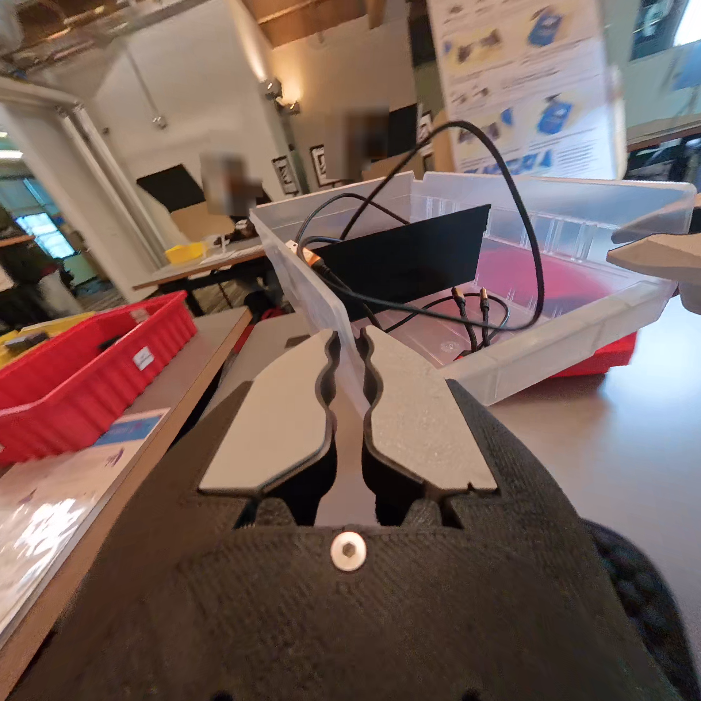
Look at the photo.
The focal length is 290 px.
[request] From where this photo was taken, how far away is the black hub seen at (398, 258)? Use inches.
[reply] 9.8
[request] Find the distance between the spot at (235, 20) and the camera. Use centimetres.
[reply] 336.7
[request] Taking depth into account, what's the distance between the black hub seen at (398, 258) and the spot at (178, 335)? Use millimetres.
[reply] 624
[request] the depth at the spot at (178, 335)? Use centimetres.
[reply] 68.7
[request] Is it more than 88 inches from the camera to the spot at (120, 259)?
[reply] yes
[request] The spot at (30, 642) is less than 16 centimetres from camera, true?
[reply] no
